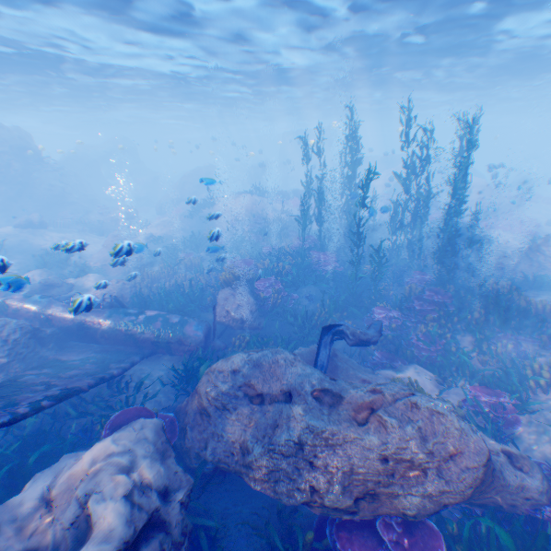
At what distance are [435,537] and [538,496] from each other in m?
2.03

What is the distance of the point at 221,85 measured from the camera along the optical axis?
26.5m

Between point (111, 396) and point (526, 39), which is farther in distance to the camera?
point (526, 39)

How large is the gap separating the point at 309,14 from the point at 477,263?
15.8m

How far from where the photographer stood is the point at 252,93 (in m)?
30.1

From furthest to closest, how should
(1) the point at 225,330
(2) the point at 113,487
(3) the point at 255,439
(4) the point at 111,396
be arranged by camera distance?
(1) the point at 225,330 > (4) the point at 111,396 > (3) the point at 255,439 > (2) the point at 113,487

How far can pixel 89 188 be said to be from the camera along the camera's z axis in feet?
112

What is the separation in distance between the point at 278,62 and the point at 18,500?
24.9 m

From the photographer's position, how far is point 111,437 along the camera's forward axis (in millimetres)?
5256

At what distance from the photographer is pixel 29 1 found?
12.3 meters

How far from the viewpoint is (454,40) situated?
17.6 m

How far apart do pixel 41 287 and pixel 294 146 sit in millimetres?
43734

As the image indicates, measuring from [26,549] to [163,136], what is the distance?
279ft

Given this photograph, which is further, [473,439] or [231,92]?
[231,92]

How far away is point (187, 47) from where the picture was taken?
17659mm

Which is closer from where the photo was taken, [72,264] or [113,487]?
[113,487]

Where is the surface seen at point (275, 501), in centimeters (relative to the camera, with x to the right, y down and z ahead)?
(-1, 483, 633)

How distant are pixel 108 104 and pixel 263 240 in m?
26.8

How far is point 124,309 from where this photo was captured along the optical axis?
10551mm

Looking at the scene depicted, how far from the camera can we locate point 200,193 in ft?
121

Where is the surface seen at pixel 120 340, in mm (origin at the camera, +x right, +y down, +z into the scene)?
(-5390, 2260, 10308)

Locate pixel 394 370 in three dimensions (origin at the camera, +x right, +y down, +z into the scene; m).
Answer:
(3.70, 2.96, 9.13)

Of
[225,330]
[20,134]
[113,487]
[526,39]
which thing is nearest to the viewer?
[113,487]
